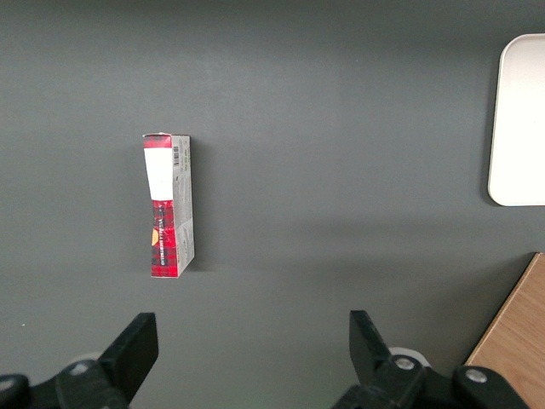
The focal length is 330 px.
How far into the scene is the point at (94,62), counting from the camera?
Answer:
51.9 cm
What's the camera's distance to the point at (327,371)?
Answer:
62.6 cm
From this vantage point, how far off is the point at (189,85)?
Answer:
52.6 cm
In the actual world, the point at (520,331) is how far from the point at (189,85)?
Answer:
67.2 cm
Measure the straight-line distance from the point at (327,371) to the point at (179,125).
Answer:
52.1 cm
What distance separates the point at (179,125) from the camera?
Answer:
53.6 cm
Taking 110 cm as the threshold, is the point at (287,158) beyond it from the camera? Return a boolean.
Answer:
false
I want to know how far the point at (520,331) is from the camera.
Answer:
54.1 cm
